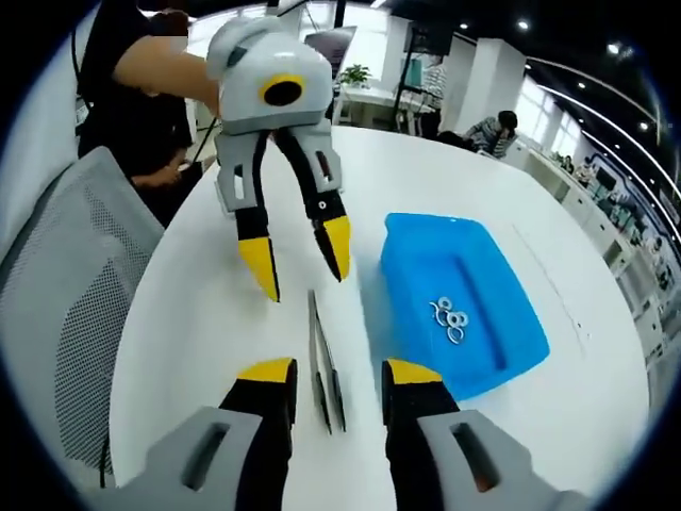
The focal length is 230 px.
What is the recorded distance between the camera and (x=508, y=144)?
1370 mm

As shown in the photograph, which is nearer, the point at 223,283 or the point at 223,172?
the point at 223,172

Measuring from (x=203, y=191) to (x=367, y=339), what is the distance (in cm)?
31.6

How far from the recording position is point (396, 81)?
2.947m

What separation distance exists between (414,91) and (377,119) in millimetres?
1109

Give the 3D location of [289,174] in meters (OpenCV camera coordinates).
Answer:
(-0.084, -0.139, 0.342)

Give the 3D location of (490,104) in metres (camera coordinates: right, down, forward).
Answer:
(2.512, -2.626, 2.503)

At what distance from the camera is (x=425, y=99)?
150.2cm

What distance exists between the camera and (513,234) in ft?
1.033

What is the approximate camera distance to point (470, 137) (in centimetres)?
161.2

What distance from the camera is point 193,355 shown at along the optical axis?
0.456 feet

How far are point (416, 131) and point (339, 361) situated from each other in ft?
7.952

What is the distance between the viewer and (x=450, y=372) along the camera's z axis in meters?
0.153

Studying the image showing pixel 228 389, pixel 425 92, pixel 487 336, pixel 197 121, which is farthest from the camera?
pixel 197 121

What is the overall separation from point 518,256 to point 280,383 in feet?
1.196

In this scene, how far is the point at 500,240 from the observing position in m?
0.295

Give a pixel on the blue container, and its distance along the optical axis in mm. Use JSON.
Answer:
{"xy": [510, 361], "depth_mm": 149}

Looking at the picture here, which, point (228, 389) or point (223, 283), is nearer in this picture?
point (228, 389)
